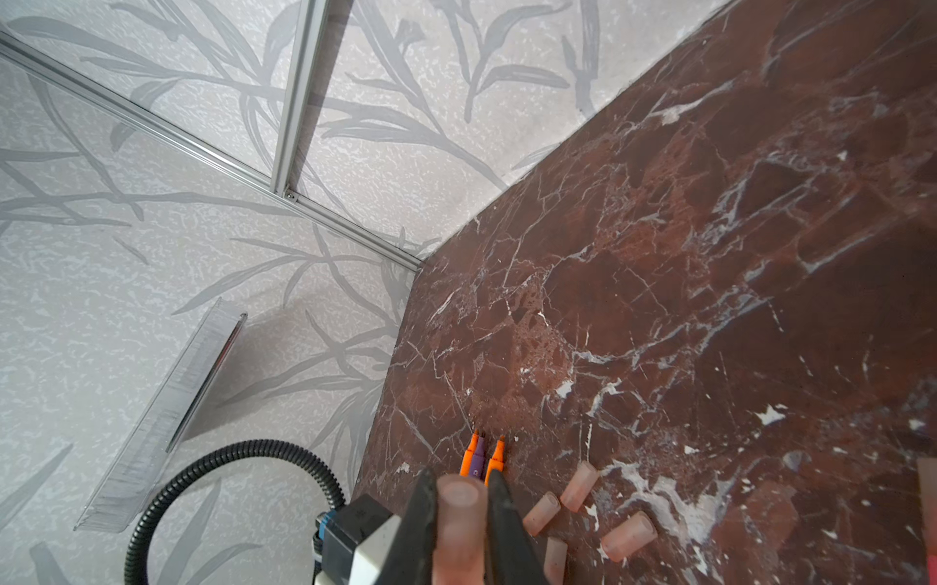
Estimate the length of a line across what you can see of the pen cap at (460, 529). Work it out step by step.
Physical size ≈ 1.0 cm
Edges: (437, 529), (486, 531)
Size in pixels = √((486 − 437)² + (531 − 529)²) = 49 px
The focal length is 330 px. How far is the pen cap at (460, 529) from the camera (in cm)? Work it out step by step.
Distance = focal length × physical size ÷ size in pixels = 330 × 1.0 ÷ 49 = 6.7 cm
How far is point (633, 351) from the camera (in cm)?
28.4
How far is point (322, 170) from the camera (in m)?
0.75
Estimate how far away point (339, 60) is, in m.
0.53
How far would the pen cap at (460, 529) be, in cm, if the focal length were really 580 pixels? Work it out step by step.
Distance = focal length × physical size ÷ size in pixels = 580 × 1.0 ÷ 49 = 11.8 cm
